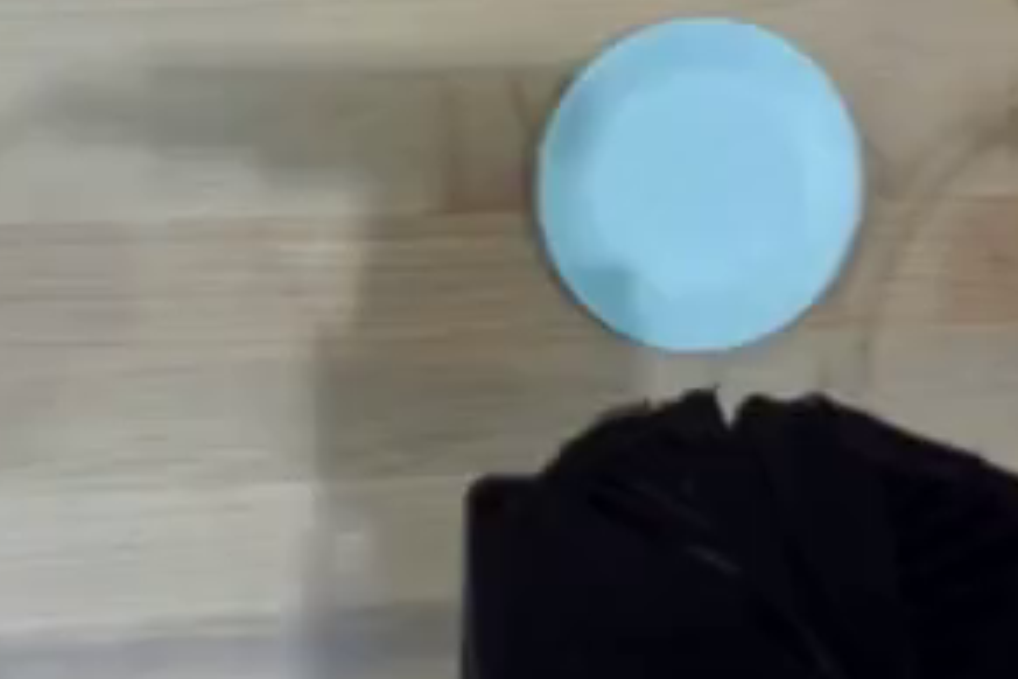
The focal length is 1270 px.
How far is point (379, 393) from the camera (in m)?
0.44
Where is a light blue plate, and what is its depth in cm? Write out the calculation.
Location: (701, 145)
Edge pixels: (701, 22), (701, 348)
Span in the image = 348 − 22 = 326 px
Real span ≈ 11.2 cm
Distance from the camera = focal length × real span / span in the image = 1270 × 11.2 / 326 = 43.6 cm
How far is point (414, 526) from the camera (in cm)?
44.8
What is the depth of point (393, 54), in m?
0.43
